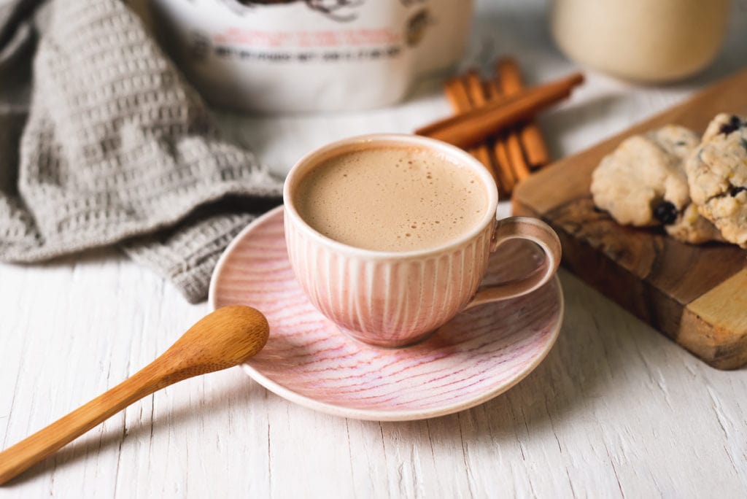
Input: Could you estimate how far the blueberry cookie at (653,184) is from the camera? Round it. Don't use digits.
Output: Forty-nine centimetres
Input: Say how far the cinnamon stick at (499,114) is from pixel (233,337). Round it. Don't use digits.
Output: Twenty-two centimetres
Input: Which is nearer in depth, the pink saucer at (379,370) or the cinnamon stick at (499,114)?
Output: The pink saucer
Input: Does the pink ceramic cup lie beyond 20 centimetres of the camera? Yes or no?
Output: Yes
Input: Camera-to-cup rim at (391,141) range? Round it. Don't use digits.
Output: Forty-seven centimetres
Input: Find the distance between pixel (259,84) and the camera. Round it. Don't use digits.
Output: Sixty centimetres
Input: Depth estimate for pixel (238,333), please. Round it. Don't use digits.
Output: Forty-three centimetres
